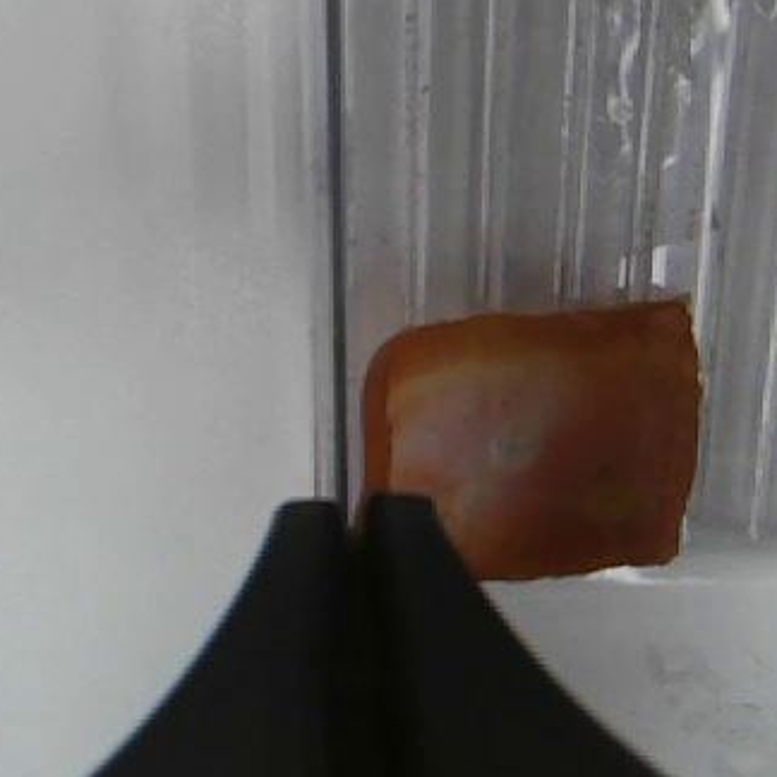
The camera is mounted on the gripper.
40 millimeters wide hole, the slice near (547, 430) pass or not No
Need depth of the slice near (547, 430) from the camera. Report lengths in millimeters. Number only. 179
